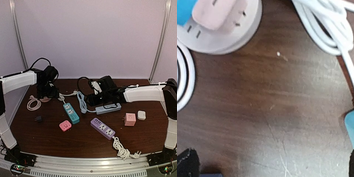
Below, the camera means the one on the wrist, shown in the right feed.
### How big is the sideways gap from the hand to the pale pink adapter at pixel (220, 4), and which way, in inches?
Taken left-right from the claw, the pale pink adapter at pixel (220, 4) is located 1.6 inches left.

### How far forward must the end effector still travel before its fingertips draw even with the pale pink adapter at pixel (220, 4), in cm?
The forward distance from the fingertips along the gripper's axis to the pale pink adapter at pixel (220, 4) is 7.6 centimeters.

